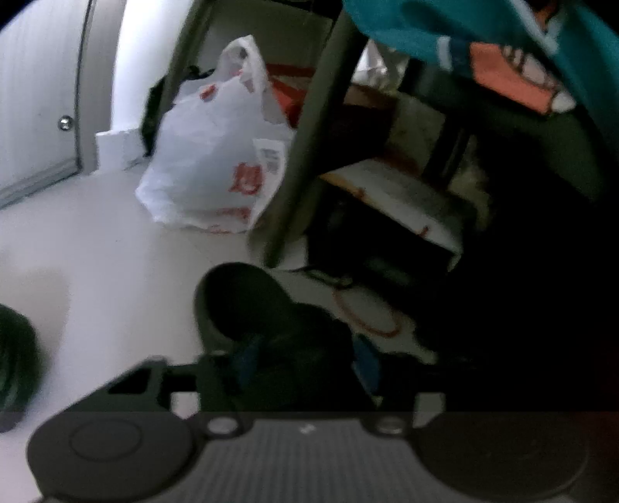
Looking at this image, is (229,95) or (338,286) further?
(338,286)

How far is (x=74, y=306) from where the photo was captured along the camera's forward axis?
0.23 metres

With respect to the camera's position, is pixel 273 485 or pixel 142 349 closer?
pixel 273 485

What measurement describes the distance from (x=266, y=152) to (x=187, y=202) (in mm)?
126

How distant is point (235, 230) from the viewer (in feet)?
1.28

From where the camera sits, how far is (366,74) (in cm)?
81.9

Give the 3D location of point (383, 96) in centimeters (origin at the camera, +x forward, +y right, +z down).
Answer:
(61.4, 18.7, -44.6)

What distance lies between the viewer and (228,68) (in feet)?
1.01

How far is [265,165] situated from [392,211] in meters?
0.16

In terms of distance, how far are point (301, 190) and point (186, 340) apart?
0.20 m

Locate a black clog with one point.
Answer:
(271,321)

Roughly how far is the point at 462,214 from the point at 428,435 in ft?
1.36

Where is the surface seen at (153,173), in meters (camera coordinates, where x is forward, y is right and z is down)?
(0.352, -0.224, -0.142)

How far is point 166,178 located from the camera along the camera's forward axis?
334mm

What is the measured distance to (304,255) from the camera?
367mm

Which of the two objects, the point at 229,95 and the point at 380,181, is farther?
the point at 380,181

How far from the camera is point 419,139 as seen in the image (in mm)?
679

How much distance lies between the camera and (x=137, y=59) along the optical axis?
1.136 ft
